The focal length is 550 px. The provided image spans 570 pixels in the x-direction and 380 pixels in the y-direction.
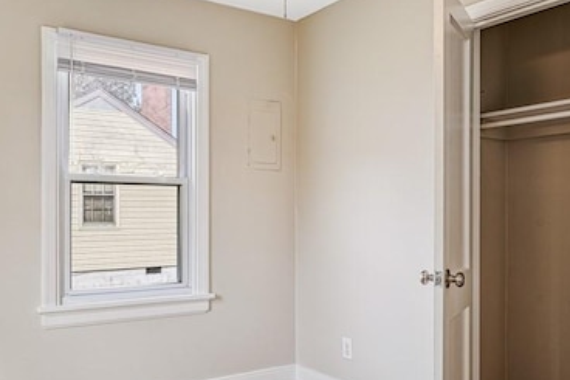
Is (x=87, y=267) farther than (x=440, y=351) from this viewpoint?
Yes

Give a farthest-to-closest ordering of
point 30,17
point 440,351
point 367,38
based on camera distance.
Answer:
point 367,38 → point 30,17 → point 440,351

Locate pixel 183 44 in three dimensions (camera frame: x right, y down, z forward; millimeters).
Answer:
(-625, -891, 3302)

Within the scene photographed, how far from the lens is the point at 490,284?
338cm

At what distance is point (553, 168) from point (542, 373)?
3.79 feet

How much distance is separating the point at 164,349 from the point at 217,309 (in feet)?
1.38

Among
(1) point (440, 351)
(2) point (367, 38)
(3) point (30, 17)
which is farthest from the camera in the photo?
(2) point (367, 38)

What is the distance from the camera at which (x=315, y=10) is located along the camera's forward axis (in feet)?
12.0

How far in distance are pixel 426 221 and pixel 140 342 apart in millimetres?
1730

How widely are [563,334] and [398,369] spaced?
3.04 ft

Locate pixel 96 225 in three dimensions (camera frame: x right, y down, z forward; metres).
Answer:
(-1.08, 0.20, 3.01)

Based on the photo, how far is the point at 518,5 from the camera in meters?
2.62

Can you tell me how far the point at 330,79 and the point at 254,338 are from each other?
1.76 meters

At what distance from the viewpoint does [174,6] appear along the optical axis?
10.7ft

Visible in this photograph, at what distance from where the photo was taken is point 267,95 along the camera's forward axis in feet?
12.1

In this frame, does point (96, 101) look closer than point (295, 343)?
Yes

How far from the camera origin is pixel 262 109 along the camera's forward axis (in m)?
3.67

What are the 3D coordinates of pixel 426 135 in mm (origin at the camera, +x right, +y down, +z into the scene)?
(731, -284, 2992)

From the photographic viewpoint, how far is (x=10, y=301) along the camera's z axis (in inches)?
104

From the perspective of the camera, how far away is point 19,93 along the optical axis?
2691mm

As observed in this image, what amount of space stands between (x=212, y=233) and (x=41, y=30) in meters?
1.54

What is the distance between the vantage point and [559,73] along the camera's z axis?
3263mm
